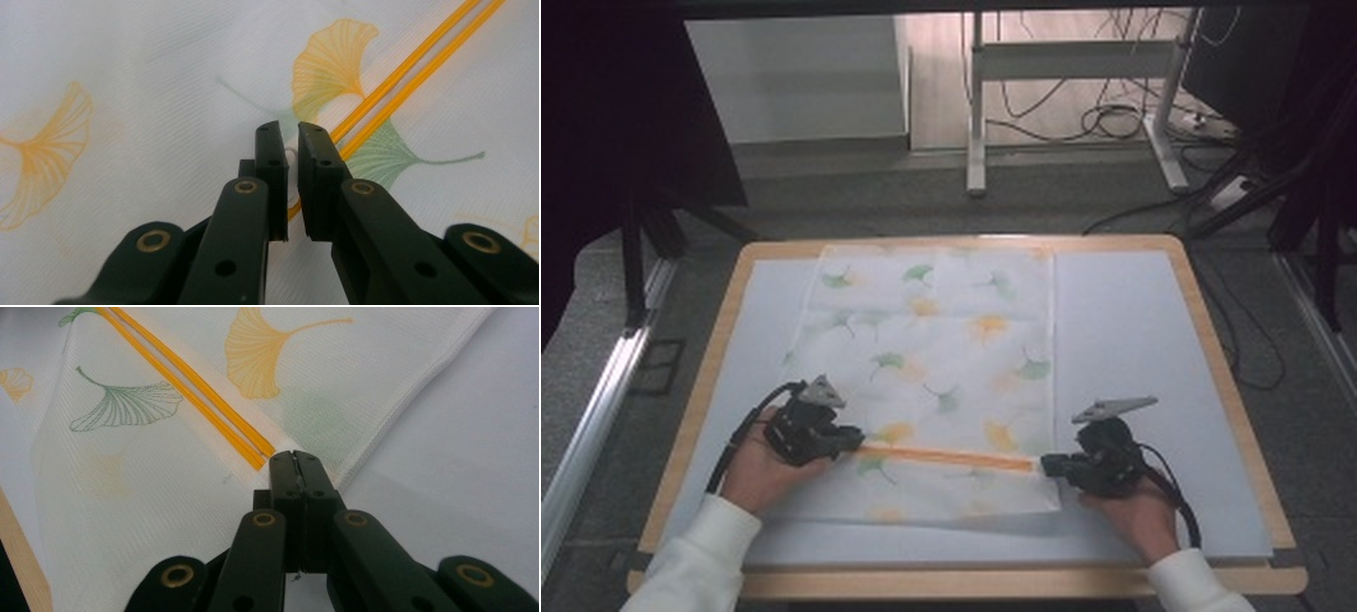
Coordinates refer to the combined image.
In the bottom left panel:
Q1. Tell me how far into the scene the orange zipper at (189, 386) sits, measured from the camera.
A1. 144 millimeters.

Q2. Need the farther of the surface at (392, 462) and the surface at (63, 394) from the camera.
A2. The surface at (63, 394).

Q3. In this picture, how far from the camera is the surface at (24, 391)?
A3. 192 millimeters.

Q4. So how far away from us is the surface at (410, 480) in this picture?
A4. 102 millimeters.

Q5. Please tell me the depth of the surface at (70, 365) as seen from the camera.
A5. 184 millimeters.

Q6. Say the depth of the surface at (446, 442).
A6. 101 millimeters.

Q7. How far into the scene is the surface at (244, 490), counting from the camera?
A7. 103 millimeters.

